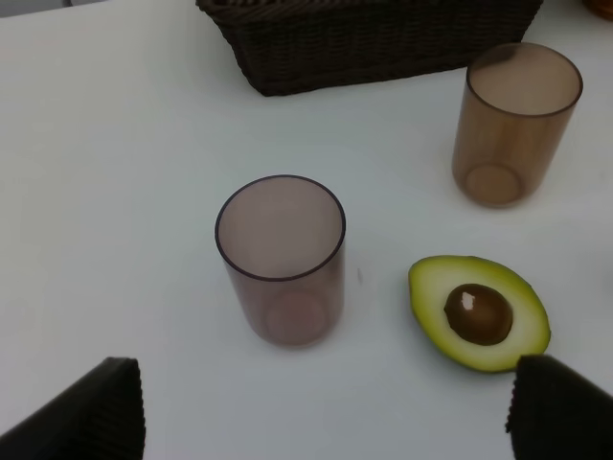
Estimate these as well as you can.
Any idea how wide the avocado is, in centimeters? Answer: 7.6 cm.
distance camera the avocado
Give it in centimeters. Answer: 34.1 cm.
